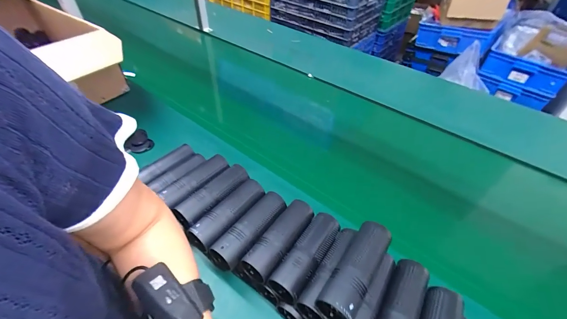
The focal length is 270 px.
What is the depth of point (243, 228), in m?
0.491
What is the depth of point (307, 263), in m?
0.462
